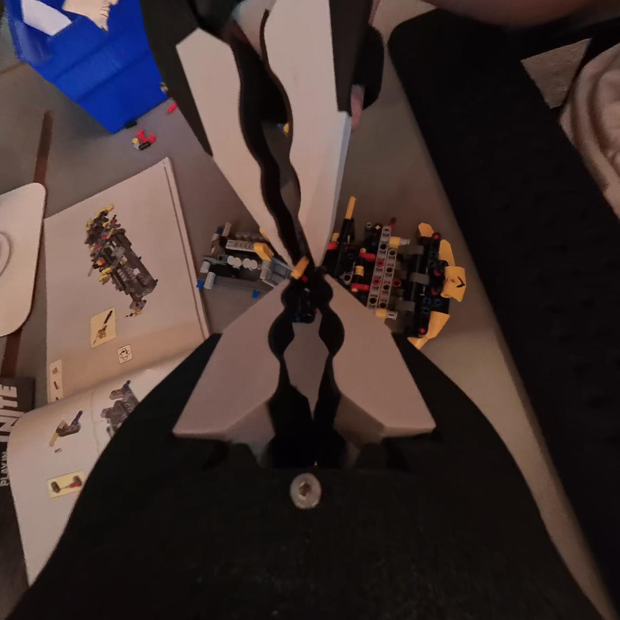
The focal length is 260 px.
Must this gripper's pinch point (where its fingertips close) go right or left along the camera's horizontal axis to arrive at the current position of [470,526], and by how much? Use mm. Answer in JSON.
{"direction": "right", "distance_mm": 28}

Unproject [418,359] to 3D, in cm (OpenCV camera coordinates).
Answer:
(3.6, 1.6, 8.5)

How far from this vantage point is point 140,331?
272mm

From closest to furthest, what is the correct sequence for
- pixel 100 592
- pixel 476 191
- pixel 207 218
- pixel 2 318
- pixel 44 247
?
pixel 100 592 → pixel 476 191 → pixel 207 218 → pixel 2 318 → pixel 44 247

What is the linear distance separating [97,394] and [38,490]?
0.094m

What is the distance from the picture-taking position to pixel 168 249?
0.296 meters

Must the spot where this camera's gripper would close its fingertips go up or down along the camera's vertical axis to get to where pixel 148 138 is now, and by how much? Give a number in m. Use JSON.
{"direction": "up", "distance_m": 0.221}

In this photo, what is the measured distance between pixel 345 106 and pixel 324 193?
0.031 metres

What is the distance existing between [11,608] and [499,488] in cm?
39.2

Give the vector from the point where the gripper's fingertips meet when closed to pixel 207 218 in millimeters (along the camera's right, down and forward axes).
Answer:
(-118, -90, 145)

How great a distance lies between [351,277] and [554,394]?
16.1 cm

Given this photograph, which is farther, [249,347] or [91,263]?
[91,263]

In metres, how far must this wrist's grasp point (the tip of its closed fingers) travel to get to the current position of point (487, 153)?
0.211

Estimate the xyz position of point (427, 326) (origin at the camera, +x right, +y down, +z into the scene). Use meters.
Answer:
(0.089, 0.013, 0.198)

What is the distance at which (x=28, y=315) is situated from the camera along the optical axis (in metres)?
0.315

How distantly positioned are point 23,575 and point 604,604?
1.442 ft

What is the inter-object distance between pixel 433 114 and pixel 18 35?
18.56 inches

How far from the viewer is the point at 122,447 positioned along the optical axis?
60 millimetres

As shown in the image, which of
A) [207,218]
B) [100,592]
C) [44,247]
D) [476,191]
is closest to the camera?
[100,592]

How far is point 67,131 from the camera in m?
0.398

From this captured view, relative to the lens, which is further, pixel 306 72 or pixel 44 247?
pixel 44 247

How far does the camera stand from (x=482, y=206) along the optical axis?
0.218 meters

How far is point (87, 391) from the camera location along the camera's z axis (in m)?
0.244

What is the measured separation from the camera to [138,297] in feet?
0.938

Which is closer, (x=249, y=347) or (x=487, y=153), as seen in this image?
(x=249, y=347)

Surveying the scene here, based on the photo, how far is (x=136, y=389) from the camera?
0.236 m

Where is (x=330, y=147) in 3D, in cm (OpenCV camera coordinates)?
(0.8, -6.5, 10.4)
